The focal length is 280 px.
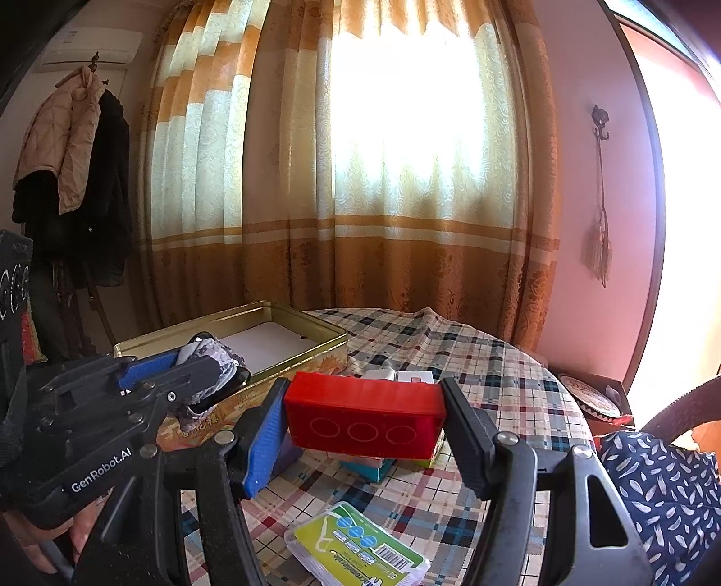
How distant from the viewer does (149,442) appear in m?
0.075

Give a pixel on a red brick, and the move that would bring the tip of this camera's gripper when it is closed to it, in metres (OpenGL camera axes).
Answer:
[365, 422], offset (-0.001, -0.005, 0.031)

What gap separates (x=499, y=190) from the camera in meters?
0.595

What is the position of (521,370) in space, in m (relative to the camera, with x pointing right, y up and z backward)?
(0.212, -0.081, -0.325)

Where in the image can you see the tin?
(289, 356)

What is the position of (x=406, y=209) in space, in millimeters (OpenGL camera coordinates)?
(115, 274, -710)

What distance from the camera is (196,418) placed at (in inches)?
5.36

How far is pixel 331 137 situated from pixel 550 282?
76.1cm

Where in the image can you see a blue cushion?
(667, 496)

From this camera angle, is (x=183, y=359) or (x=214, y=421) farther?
(x=214, y=421)

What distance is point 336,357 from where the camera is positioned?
1.123 feet

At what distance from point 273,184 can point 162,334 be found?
625 mm

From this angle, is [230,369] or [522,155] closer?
[230,369]

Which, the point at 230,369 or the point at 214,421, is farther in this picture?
the point at 214,421

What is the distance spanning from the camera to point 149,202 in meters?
1.070

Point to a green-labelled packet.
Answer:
[361,550]

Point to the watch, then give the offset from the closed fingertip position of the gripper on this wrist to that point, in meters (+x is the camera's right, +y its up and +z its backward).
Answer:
(212, 356), offset (-0.092, 0.009, -0.018)

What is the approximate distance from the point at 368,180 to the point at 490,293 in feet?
1.534

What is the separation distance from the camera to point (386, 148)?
2.207 feet

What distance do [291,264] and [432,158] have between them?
54.6 cm

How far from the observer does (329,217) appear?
0.779m

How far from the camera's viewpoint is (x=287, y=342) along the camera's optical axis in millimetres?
408
